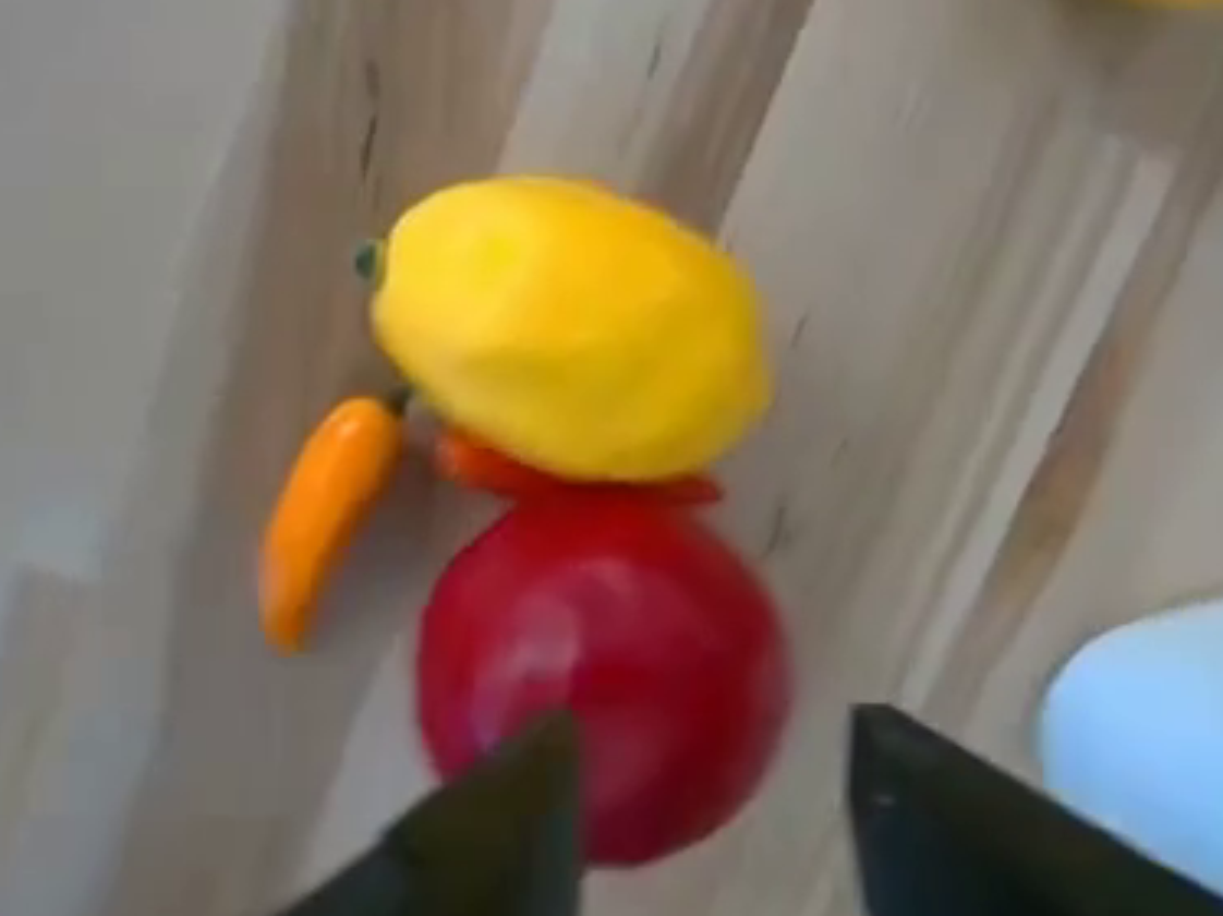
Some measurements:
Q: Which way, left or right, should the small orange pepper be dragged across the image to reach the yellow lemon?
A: right
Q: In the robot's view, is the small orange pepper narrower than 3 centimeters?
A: Yes.
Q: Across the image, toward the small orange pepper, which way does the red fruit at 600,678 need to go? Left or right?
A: left
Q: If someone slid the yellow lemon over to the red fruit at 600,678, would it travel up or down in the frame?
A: down
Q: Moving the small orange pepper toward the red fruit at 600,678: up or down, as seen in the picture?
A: down
